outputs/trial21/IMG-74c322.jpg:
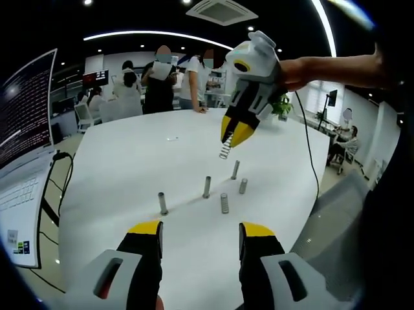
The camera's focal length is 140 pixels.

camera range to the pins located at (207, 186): 29.8 cm.
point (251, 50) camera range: 13.6 cm.
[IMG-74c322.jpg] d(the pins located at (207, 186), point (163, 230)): 13.4 cm.
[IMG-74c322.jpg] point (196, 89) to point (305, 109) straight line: 515.2 cm.
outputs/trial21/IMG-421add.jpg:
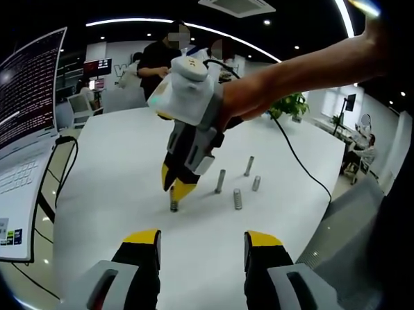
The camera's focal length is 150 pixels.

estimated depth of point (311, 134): 105.9 cm.
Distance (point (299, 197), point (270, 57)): 655.6 cm.
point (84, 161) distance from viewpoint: 35.4 cm.
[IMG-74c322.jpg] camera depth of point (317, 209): 28.5 cm.
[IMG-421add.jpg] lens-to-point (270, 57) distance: 471.9 cm.
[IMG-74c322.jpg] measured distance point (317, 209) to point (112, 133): 97.9 cm.
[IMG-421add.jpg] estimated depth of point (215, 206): 28.8 cm.
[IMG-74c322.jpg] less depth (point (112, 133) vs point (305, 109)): Point (112, 133).
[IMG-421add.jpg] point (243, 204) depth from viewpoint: 29.8 cm.
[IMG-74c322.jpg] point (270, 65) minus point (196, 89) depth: -100.0 cm.
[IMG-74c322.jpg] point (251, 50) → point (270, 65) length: 3.6 cm.
